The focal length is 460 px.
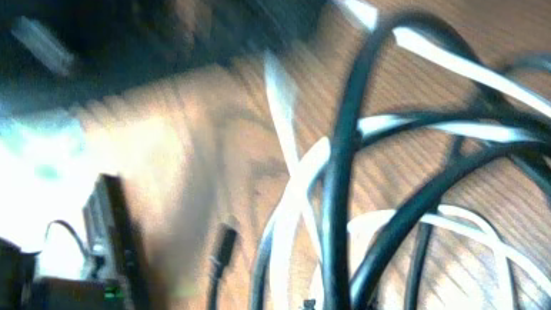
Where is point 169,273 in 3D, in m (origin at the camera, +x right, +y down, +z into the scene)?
(-0.094, 0.107, 0.420)

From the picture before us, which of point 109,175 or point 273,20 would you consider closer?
point 273,20

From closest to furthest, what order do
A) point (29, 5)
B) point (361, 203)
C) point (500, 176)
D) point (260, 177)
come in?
point (29, 5) < point (500, 176) < point (361, 203) < point (260, 177)

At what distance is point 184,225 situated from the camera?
1.387 ft

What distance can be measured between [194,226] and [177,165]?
8.5 cm

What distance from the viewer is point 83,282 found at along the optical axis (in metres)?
0.403

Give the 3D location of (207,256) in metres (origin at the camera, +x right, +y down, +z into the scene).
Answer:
(-0.054, 0.082, 0.378)

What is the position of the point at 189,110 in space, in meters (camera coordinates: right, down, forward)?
(-0.085, -0.044, 0.486)

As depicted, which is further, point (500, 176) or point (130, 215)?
point (130, 215)

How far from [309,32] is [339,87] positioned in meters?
0.202

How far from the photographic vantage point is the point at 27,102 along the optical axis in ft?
0.345

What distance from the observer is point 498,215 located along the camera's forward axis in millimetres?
198

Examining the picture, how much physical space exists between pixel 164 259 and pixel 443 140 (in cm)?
29.3

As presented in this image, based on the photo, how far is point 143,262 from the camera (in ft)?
1.538

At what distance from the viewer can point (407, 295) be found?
21.9 cm

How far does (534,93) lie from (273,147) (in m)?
0.193

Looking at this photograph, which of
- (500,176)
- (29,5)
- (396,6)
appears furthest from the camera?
(396,6)

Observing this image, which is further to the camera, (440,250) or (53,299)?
(53,299)

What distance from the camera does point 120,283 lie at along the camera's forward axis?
43.0 cm

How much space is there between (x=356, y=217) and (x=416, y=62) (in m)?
0.096

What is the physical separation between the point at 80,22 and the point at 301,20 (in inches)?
1.90

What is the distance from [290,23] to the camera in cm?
10.6

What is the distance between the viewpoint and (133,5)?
107mm
